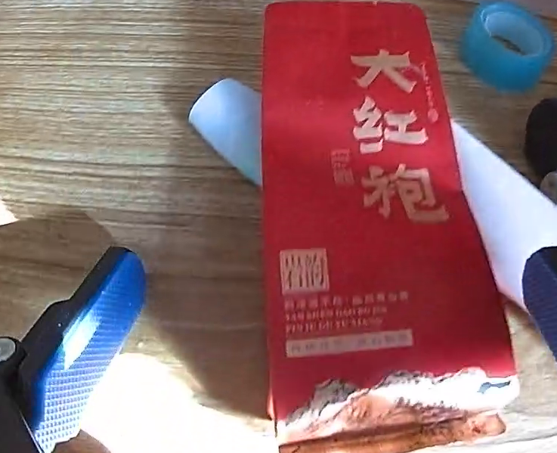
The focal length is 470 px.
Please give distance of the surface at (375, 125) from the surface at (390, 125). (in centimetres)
approximately 0.4 centimetres
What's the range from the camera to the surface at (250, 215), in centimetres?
approximately 13.7 centimetres
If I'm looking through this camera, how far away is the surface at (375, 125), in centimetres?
approximately 12.2 centimetres
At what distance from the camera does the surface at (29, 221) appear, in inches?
approximately 5.2 inches
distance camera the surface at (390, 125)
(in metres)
approximately 0.122 metres
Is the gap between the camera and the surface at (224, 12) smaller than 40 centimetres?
yes
